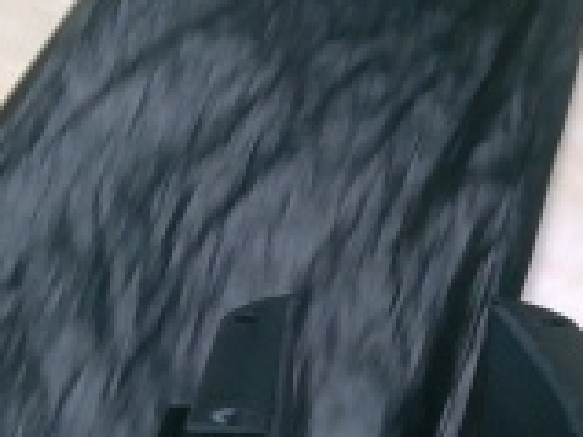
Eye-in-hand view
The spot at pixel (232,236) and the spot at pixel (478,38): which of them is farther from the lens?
spot at pixel (478,38)
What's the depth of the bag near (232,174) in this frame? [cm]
17.3
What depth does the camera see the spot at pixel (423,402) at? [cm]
13.0
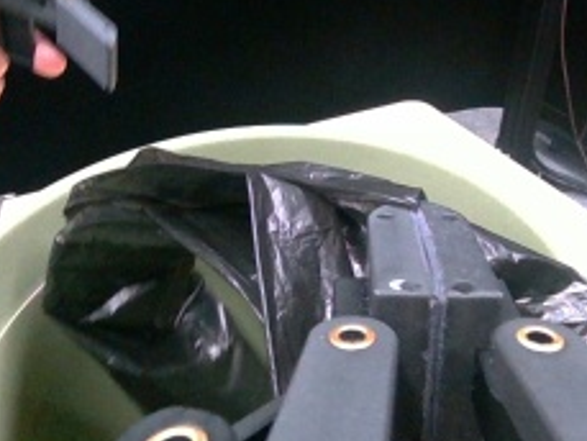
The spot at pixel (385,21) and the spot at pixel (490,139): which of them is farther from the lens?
spot at pixel (490,139)
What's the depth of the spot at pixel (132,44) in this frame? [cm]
116.9
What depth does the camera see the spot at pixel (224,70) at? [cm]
127.4
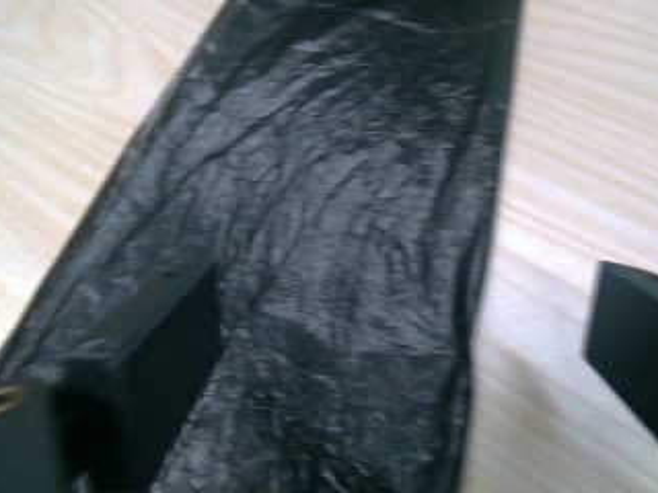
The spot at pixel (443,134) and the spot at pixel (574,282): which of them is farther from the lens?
spot at pixel (443,134)
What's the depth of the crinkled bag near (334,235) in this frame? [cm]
13.4
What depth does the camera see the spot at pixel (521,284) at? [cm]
12.2
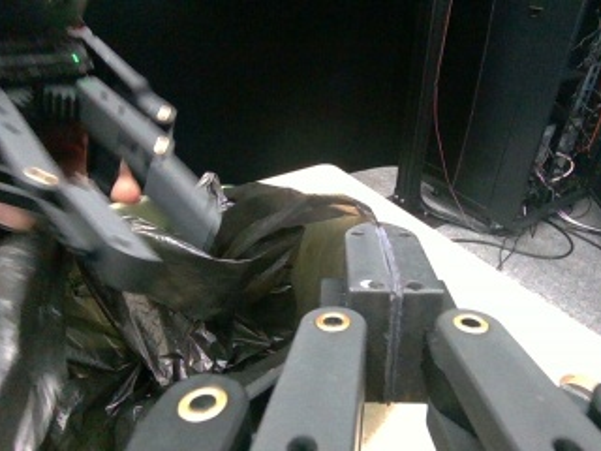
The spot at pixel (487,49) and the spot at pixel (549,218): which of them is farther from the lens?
spot at pixel (549,218)
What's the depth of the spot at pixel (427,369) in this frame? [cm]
7.4
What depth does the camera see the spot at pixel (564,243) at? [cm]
165.4
